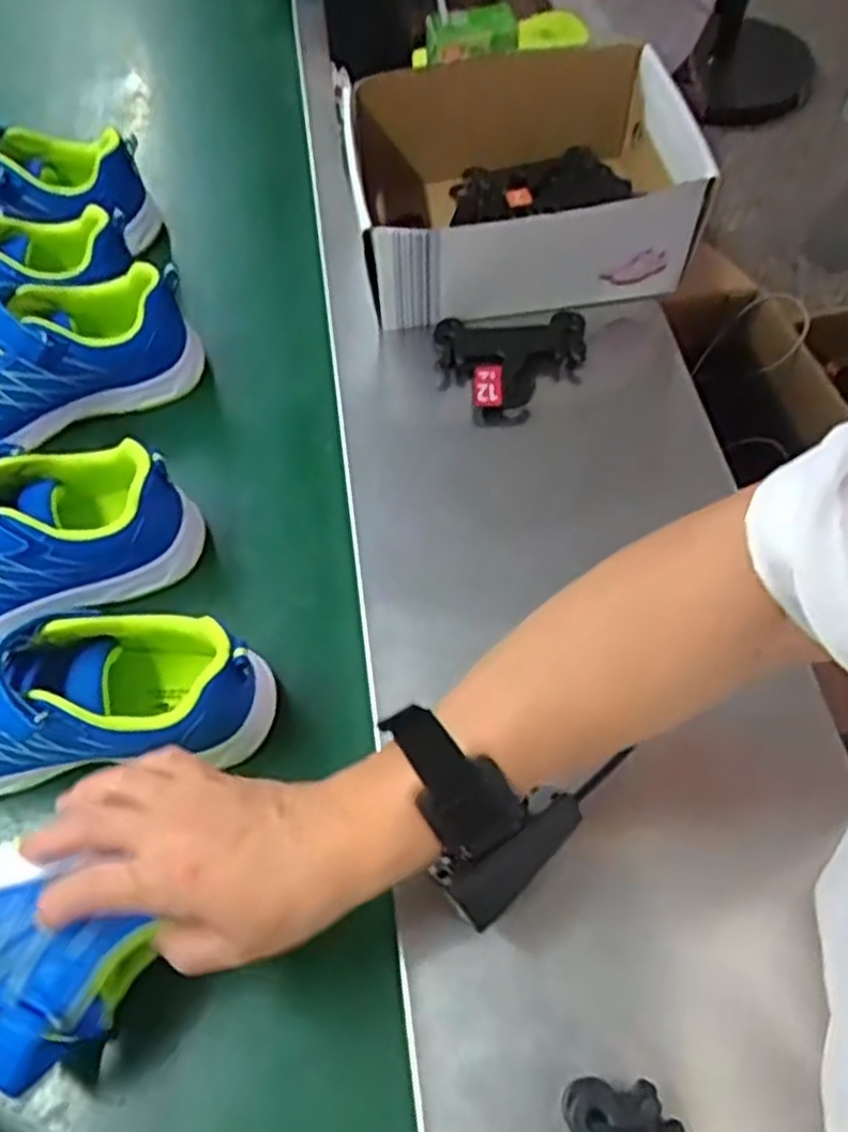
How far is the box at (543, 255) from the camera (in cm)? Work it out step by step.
Endpoints: (356, 218), (717, 166)
Physical size ~ 27.9 cm
Size in the image = sqrt((717 - 356)**2 + (218 - 166)**2) = 365 px
Focal length ~ 830 px
Depth = focal length * physical size / size in the image = 830 * 27.9 / 365 = 63.4 cm
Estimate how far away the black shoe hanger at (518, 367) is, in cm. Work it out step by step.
Endpoints: (435, 361), (585, 361)
Physical size ~ 10.5 cm
Size in the image = 585 - 435 = 150 px
Depth = focal length * physical size / size in the image = 830 * 10.5 / 150 = 58.1 cm
